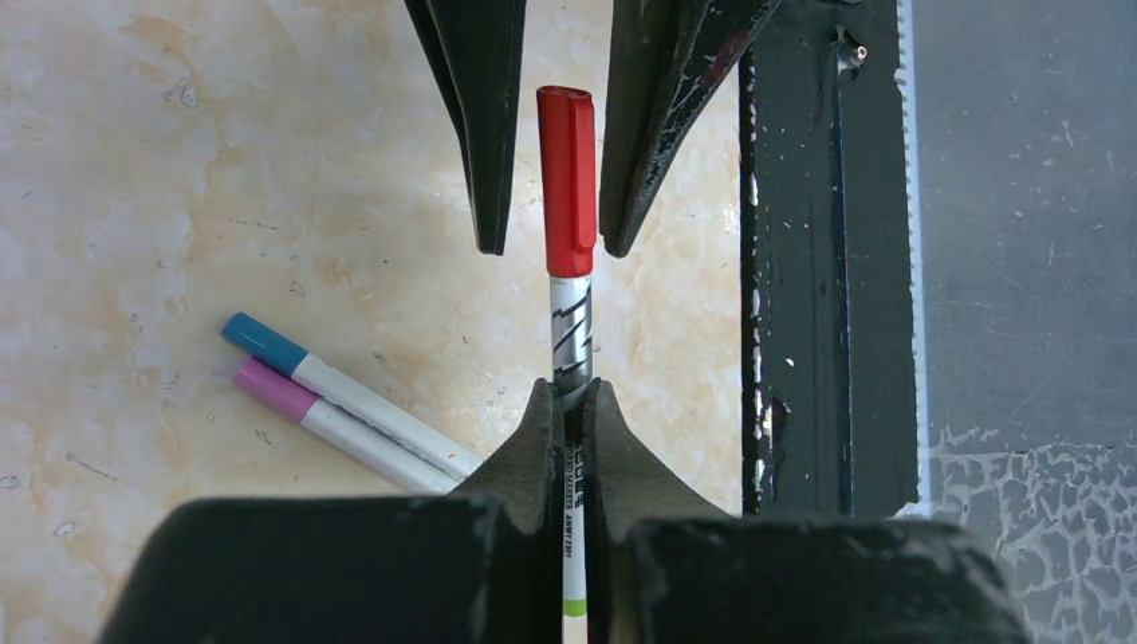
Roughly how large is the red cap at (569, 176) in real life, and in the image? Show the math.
Actual size ~ 4.0 cm
Endpoints: (564, 88), (575, 276)
Apparent size = sqrt((575 - 564)**2 + (276 - 88)**2) = 188 px
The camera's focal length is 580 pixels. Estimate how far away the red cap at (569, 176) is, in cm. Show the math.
Distance from the camera = focal length * actual size / apparent size = 580 * 4.0 / 188 = 12.3 cm
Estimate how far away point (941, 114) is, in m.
0.380
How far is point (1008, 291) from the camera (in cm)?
39.0
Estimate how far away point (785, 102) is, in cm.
33.6
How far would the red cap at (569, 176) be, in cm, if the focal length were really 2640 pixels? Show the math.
Distance from the camera = focal length * actual size / apparent size = 2640 * 4.0 / 188 = 56.2 cm
